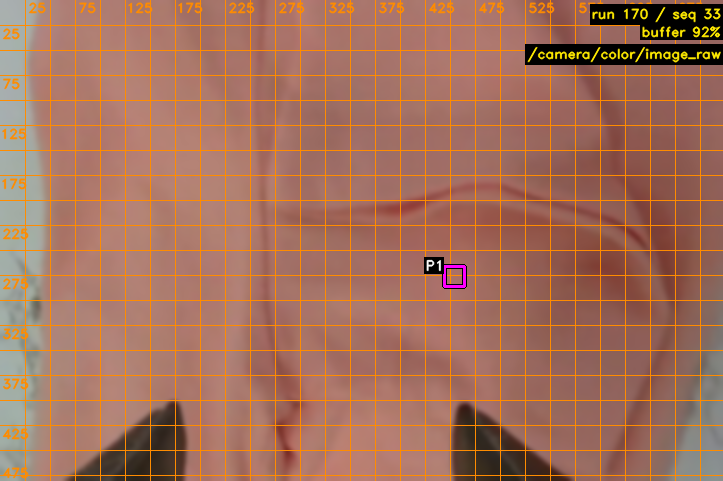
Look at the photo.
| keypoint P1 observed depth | 24 centimetres |
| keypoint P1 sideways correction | 4 centimetres right |
